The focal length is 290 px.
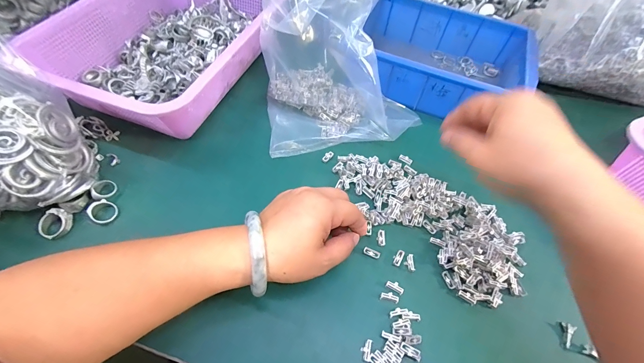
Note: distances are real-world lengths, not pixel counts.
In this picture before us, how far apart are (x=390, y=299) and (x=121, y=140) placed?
362 millimetres

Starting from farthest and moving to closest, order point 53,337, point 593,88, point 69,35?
point 593,88 > point 69,35 > point 53,337

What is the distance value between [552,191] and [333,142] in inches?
9.55

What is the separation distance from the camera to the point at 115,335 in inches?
8.04

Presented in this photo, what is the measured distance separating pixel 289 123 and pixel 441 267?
24.6 cm

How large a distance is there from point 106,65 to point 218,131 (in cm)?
18.6

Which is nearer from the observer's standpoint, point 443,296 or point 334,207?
point 334,207

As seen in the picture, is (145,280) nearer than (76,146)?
Yes

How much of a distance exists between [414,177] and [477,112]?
0.132 meters

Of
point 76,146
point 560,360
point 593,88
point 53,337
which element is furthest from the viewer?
point 593,88

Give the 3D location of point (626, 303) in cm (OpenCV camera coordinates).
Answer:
(16.5, 6.6, 15.6)

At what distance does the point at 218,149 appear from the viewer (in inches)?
14.52

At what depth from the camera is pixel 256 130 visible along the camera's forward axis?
38.9 cm

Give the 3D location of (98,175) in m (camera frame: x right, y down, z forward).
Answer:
(-0.243, -0.007, 0.312)

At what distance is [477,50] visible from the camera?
0.467m

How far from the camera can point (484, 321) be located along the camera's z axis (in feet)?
0.878

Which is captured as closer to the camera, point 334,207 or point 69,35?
point 334,207

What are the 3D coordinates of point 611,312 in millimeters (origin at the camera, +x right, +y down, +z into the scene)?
(167, 76, 166)

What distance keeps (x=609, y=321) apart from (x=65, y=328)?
1.105 feet

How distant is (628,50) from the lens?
1.268ft

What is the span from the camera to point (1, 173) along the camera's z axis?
248mm

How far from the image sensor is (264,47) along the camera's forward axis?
0.367 meters

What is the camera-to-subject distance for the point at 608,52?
0.391 m
